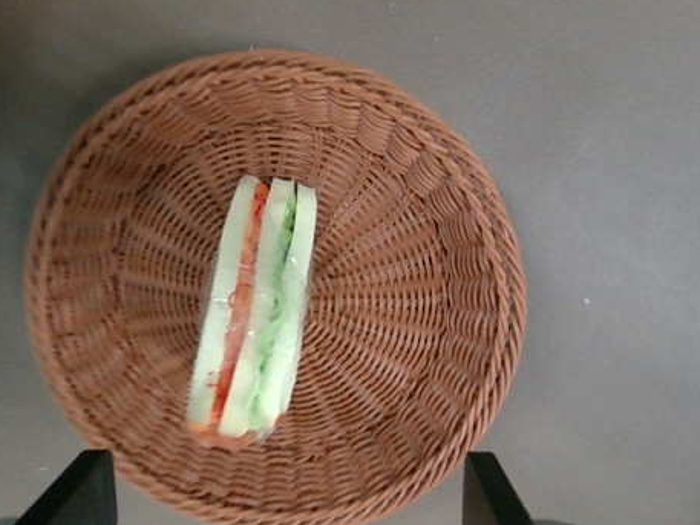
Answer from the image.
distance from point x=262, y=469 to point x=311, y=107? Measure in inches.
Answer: 9.5 in
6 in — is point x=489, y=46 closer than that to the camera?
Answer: no
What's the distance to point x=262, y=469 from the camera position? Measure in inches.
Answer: 15.8 in
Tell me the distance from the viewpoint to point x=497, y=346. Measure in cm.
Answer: 34.1 cm
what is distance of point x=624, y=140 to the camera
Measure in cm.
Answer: 36.9 cm
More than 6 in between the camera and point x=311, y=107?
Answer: yes
